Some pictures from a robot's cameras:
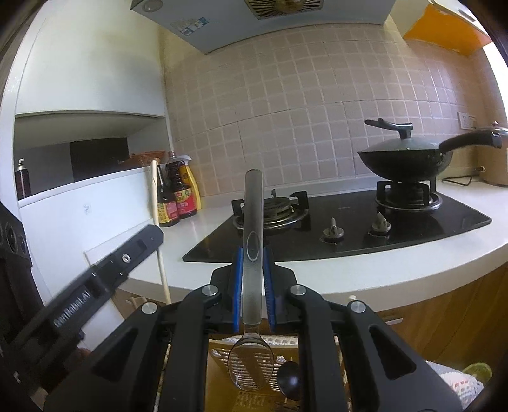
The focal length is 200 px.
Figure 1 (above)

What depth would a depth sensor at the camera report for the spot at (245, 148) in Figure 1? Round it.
0.80 m
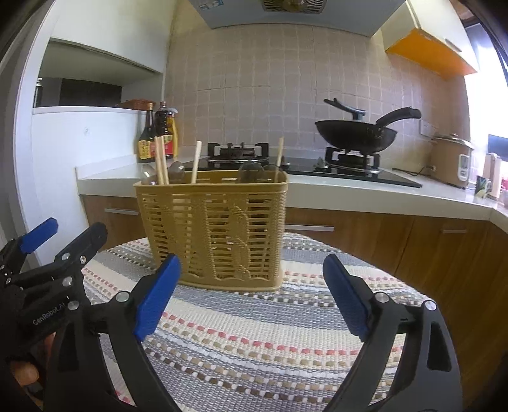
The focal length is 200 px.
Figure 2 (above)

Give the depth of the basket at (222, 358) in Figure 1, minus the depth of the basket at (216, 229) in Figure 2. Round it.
-0.07 m
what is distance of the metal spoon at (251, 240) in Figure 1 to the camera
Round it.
0.12 m
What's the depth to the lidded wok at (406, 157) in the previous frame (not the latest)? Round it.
0.32 m
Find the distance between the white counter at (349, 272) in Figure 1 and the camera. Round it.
0.25 m
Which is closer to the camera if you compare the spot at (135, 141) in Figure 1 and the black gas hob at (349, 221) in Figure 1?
The black gas hob at (349, 221) in Figure 1
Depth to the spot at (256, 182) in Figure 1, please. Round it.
0.13 m
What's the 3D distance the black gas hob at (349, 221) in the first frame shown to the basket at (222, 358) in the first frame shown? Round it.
0.38 m
